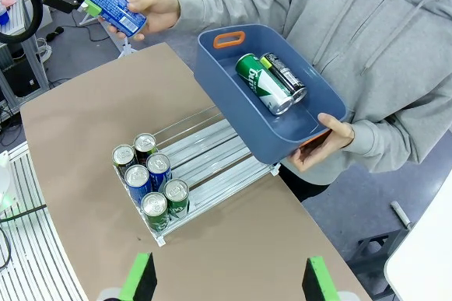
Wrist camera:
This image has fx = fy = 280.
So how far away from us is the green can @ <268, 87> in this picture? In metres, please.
About 0.510 metres.

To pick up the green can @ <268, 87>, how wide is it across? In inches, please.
Just about 2.0 inches.

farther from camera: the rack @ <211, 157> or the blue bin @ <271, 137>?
The rack, by depth.

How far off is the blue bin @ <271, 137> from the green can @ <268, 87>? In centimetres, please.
Estimated: 13.2 centimetres.

